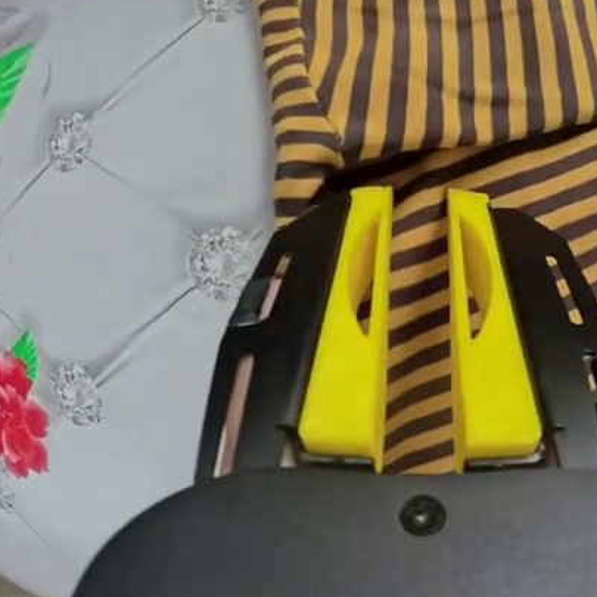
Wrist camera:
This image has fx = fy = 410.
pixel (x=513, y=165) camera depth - 16 cm
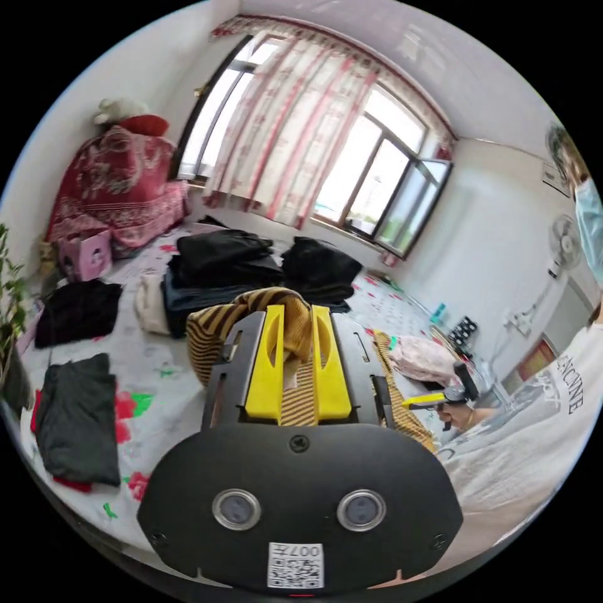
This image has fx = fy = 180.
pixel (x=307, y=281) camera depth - 80 cm
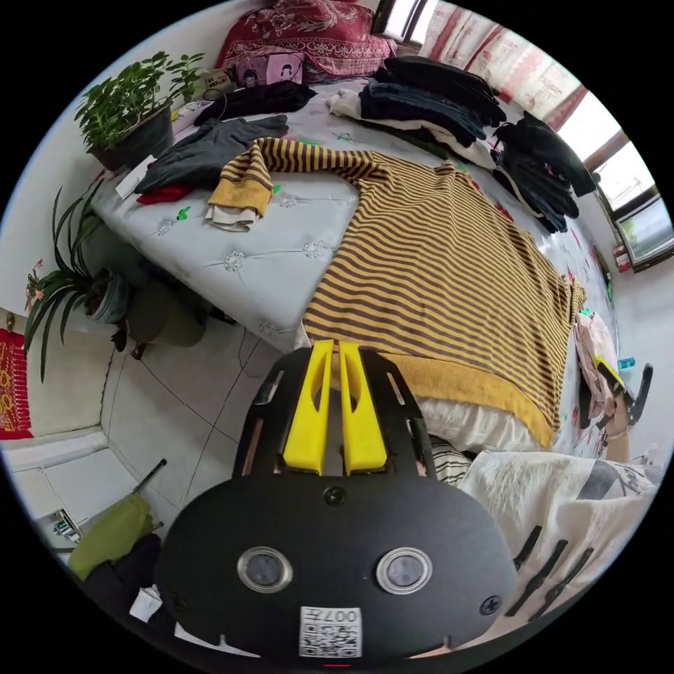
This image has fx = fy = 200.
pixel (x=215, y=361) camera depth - 110 cm
